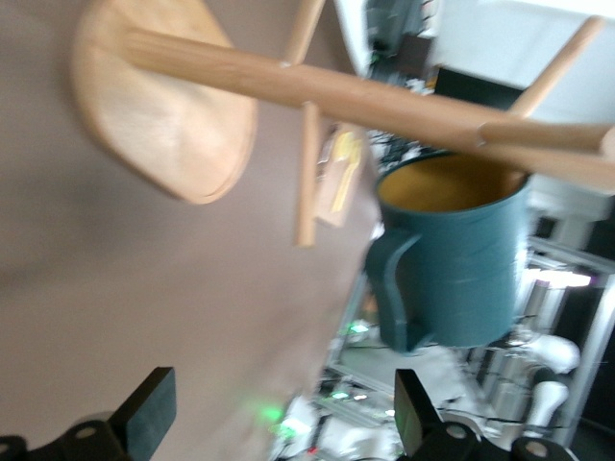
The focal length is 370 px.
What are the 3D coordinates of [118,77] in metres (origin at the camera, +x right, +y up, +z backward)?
(-0.121, 0.099, -0.232)

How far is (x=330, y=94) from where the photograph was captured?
0.634 ft

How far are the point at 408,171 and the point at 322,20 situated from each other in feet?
1.290

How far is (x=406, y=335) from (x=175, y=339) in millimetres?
302

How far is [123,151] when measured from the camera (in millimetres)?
257

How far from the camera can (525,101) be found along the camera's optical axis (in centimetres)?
18.4

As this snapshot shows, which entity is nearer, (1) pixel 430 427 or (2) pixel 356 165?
(1) pixel 430 427

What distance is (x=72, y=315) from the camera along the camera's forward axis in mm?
274

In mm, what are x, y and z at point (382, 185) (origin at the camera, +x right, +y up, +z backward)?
(42, 29, -218)

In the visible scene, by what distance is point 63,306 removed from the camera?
26.3 cm

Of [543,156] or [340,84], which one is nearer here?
[543,156]

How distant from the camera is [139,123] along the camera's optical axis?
0.261 meters

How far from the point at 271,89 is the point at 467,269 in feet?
0.470

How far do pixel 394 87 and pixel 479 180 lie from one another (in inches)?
2.74

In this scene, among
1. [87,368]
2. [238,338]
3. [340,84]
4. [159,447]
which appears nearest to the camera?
[340,84]

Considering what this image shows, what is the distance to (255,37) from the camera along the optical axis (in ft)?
1.230

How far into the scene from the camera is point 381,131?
0.648 ft

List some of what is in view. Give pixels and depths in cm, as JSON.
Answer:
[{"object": "cup", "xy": [461, 259], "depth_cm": 19.1}]
